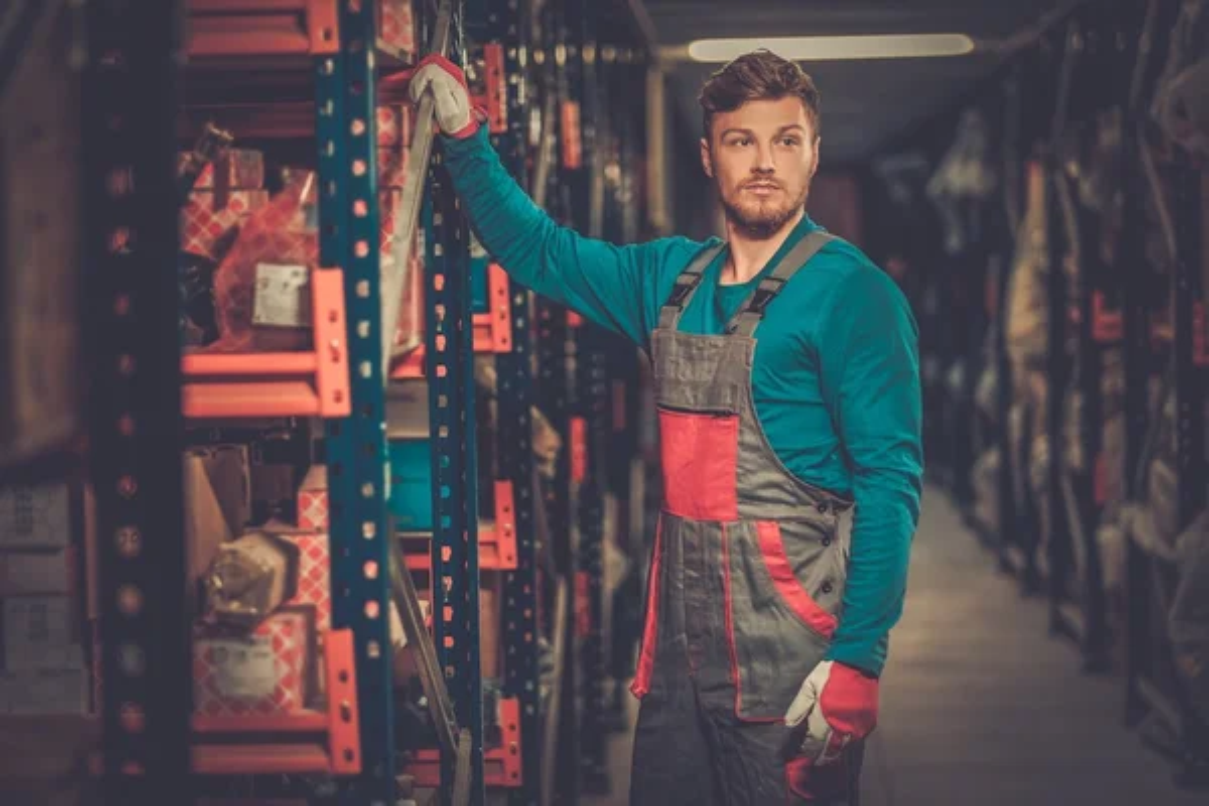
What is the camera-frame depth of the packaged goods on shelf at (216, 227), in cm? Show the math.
Edges: (184, 205), (262, 205)
Real span parallel to the image plane ≈ 14.8 cm
Span in the image = 262 - 184 = 78 px
Focal length ≈ 1500 px
Distance from the camera = focal length * real span / span in the image = 1500 * 14.8 / 78 = 284.6 cm
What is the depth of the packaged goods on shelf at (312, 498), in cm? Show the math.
Edges: (313, 464), (313, 532)
Real span parallel to the image plane ≈ 13.0 cm
Span in the image = 532 - 464 = 68 px
Distance from the camera = focal length * real span / span in the image = 1500 * 13.0 / 68 = 286.8 cm
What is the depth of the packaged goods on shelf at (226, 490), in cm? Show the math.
Edges: (197, 445), (240, 533)
Real span parallel to the image plane ≈ 19.2 cm
Span in the image = sqrt((240 - 197)^2 + (533 - 445)^2) = 98 px
Distance from the camera = focal length * real span / span in the image = 1500 * 19.2 / 98 = 293.9 cm
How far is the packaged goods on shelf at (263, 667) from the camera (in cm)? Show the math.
Edges: (193, 660), (317, 660)
Real span parallel to the image plane ≈ 20.7 cm
Span in the image = 317 - 193 = 124 px
Distance from the camera = focal length * real span / span in the image = 1500 * 20.7 / 124 = 250.4 cm
